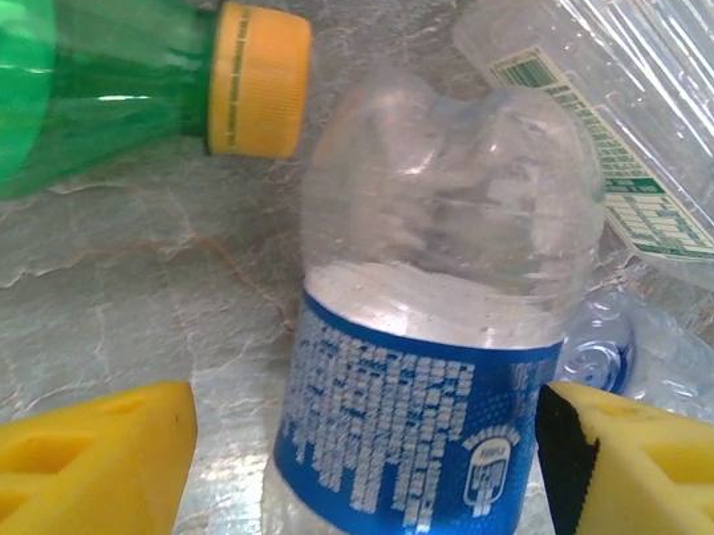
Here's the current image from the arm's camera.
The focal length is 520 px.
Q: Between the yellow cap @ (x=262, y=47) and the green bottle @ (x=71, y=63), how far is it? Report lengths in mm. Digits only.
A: 33
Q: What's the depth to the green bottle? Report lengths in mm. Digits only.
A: 88
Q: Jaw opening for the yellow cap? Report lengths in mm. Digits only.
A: 18
